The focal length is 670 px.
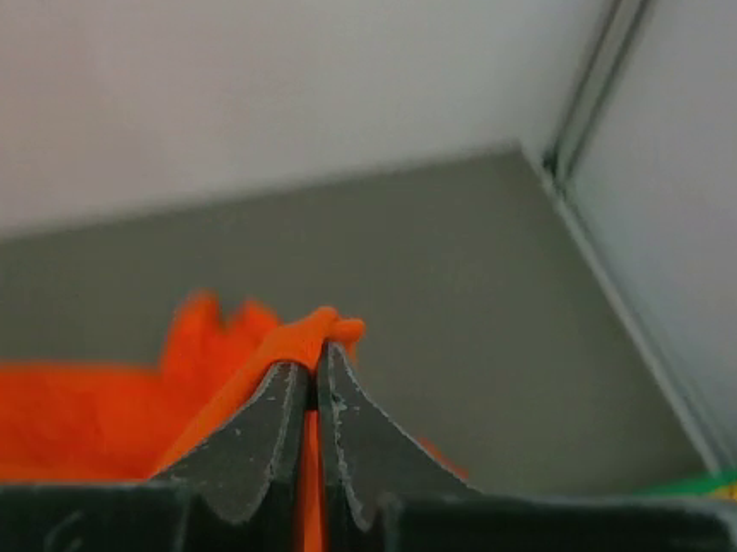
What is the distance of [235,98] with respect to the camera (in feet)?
1.748

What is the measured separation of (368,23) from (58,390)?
0.360 m

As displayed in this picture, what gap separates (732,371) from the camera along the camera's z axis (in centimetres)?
56.1

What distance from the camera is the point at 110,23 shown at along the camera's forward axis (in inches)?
17.76

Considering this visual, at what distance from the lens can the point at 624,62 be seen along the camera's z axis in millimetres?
600

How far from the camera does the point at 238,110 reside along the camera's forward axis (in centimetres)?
54.2

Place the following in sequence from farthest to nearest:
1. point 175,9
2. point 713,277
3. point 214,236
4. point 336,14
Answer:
point 214,236 → point 713,277 → point 336,14 → point 175,9

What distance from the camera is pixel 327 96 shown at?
559mm

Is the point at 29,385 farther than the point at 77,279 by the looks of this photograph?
No

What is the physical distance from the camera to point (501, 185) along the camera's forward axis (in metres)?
0.701

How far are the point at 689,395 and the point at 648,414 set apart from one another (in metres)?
0.080

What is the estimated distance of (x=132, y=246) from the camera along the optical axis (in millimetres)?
622

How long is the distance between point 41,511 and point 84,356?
57.0 centimetres

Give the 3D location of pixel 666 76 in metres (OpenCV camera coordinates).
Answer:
(0.247, -0.166, 0.564)

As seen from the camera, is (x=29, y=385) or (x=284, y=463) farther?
(x=29, y=385)

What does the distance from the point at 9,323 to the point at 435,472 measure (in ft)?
1.913

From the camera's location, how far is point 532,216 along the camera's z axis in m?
0.684

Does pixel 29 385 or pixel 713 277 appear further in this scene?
pixel 713 277

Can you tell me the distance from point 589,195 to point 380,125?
24.5 cm

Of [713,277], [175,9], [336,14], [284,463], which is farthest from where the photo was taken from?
[713,277]

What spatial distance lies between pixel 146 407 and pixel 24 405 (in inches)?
3.35

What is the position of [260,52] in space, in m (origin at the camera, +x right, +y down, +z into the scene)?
(-0.083, -0.172, 0.506)

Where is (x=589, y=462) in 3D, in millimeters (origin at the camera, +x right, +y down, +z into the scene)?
(171, 145, 532)
